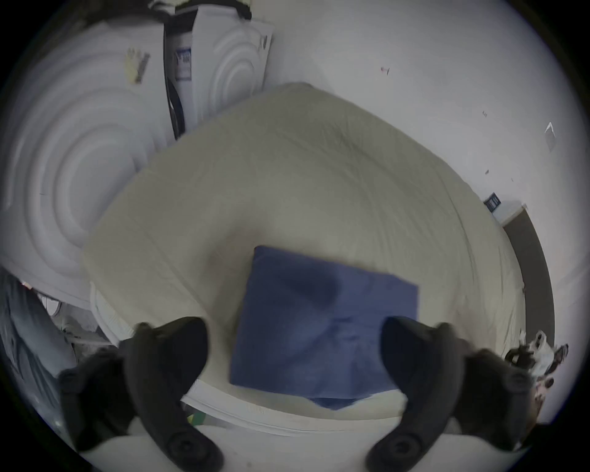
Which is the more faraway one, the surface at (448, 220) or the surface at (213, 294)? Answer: surface at (448, 220)
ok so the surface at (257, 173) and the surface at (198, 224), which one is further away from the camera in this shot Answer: surface at (257, 173)
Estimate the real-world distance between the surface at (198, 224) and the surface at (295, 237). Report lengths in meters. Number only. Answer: 0.146
